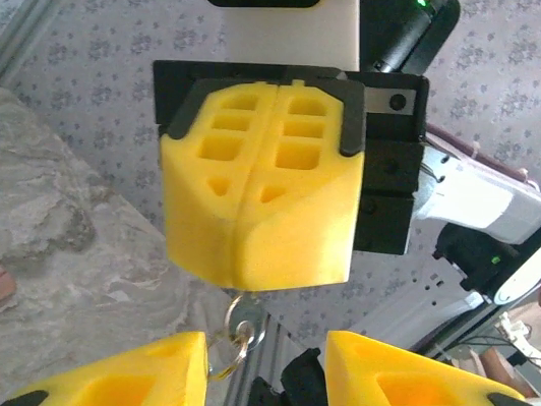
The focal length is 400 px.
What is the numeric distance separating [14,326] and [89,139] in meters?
0.500

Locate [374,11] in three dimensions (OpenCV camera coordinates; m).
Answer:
(0.050, -0.092, 0.193)

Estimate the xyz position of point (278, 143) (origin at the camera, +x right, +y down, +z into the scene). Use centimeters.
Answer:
(0.2, -1.4, 9.7)

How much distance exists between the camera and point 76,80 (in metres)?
0.783

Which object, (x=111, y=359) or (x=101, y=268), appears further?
(x=101, y=268)

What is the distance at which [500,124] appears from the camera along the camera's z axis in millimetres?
728

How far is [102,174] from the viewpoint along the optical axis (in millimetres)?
817

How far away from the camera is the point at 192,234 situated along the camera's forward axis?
0.087 m

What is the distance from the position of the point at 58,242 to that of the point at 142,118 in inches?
13.52

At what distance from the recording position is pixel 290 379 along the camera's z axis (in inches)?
19.76

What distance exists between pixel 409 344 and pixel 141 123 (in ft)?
2.032

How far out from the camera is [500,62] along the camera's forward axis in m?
0.708

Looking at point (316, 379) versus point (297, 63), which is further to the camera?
point (316, 379)

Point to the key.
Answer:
[247,316]

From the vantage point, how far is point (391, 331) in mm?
459

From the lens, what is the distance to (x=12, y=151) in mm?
600

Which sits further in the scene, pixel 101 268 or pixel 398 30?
pixel 101 268

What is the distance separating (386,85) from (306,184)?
8.1 cm
